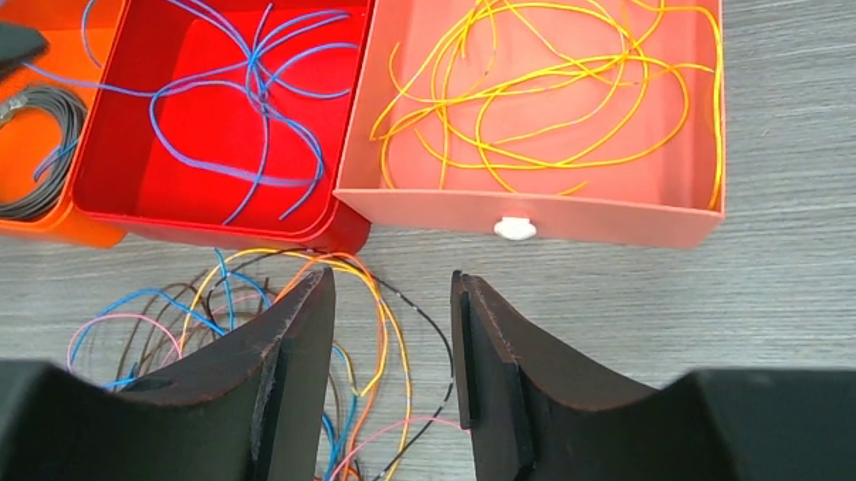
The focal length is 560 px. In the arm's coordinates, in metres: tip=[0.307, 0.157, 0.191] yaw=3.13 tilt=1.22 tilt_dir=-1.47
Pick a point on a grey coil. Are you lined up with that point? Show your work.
Grey coil: pixel (63, 104)
Going straight down, the gripper lands at: (495, 352)
Offset right in the picture: about -0.333 m
Offset up in the picture: about 0.202 m
Picture right, in the arm's axes = (cos(yaw), sin(yaw)) = (cos(3.13), sin(3.13)) = (-1.000, 0.012)
Picture up, in the arm's axes = (-sin(yaw), cos(yaw)) = (-0.012, -1.000)
Move = offset right * picture right + offset up * picture up = -0.333 * (-1.000, 0.012) + 0.202 * (-0.012, -1.000) = (0.331, -0.206) m
New position = tip + move = (0.307, 0.157) + (0.331, -0.206) = (0.638, -0.049) m
Distance to move = sqrt(0.331^2 + (-0.206)^2) = 0.390 m
Lined up (within 0.02 m)? 0.390 >= 0.02, so no
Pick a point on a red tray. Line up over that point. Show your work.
Red tray: pixel (132, 185)
Going straight down, the gripper lands at: (495, 352)
Offset right in the picture: about -0.248 m
Offset up in the picture: about 0.121 m
Picture right, in the arm's axes = (cos(yaw), sin(yaw)) = (cos(3.13), sin(3.13)) = (-1.000, 0.012)
Picture up, in the arm's axes = (-sin(yaw), cos(yaw)) = (-0.012, -1.000)
Move = offset right * picture right + offset up * picture up = -0.248 * (-1.000, 0.012) + 0.121 * (-0.012, -1.000) = (0.247, -0.124) m
New position = tip + move = (0.307, 0.157) + (0.247, -0.124) = (0.554, 0.033) m
Distance to move = sqrt(0.247^2 + (-0.124)^2) = 0.276 m
Already lined up (within 0.02 m)? 0.276 >= 0.02, so no
